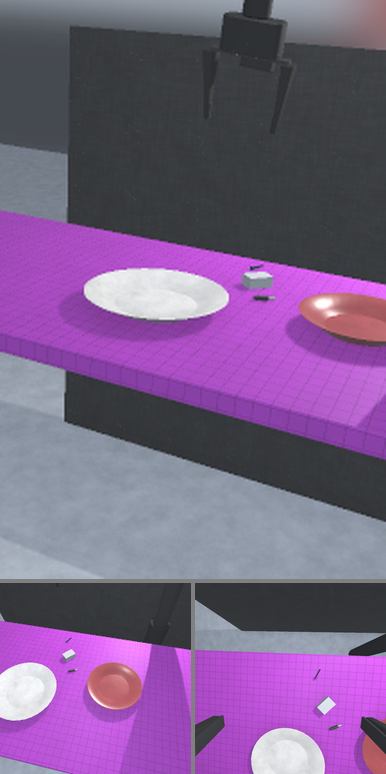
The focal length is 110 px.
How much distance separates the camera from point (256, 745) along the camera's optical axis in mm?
346

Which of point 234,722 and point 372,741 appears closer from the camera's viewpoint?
point 372,741

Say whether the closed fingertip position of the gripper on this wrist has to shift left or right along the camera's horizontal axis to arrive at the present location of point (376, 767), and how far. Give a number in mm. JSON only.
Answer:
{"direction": "right", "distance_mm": 235}

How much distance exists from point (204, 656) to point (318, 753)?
1.520ft

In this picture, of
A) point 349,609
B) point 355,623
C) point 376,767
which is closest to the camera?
point 376,767

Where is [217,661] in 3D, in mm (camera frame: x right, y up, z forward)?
(-236, 57, 369)

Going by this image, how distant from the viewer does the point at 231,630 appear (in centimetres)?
108.9

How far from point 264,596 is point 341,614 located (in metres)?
0.446

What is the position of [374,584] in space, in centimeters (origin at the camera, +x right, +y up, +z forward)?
(32.6, 36.6, 44.6)

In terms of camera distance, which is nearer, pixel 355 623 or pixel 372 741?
pixel 372 741

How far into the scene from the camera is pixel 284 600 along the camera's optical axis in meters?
0.579

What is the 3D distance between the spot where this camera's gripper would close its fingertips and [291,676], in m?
0.257

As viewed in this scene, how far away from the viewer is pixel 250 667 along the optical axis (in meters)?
0.358

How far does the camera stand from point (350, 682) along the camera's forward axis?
1.075ft

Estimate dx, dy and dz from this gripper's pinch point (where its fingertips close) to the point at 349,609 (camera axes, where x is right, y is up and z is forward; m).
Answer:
(0.324, 0.412, 0.539)

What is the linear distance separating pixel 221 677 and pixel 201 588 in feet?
1.541

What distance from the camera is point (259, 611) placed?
70.4cm

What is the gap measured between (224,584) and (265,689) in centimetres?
49.9

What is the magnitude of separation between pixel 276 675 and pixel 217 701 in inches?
8.55

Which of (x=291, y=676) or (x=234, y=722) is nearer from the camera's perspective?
(x=291, y=676)

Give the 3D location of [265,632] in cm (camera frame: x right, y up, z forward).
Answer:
(-23.0, 42.1, 105.4)

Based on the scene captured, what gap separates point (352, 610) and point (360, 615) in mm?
91

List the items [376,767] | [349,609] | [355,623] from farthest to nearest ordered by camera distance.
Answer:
[355,623], [349,609], [376,767]

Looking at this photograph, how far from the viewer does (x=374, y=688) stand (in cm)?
32.1

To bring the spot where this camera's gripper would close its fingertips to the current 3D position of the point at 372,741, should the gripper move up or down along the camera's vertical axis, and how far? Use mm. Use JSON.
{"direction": "down", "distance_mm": 144}

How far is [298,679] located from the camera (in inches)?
13.53

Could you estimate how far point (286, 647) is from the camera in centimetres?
104.0
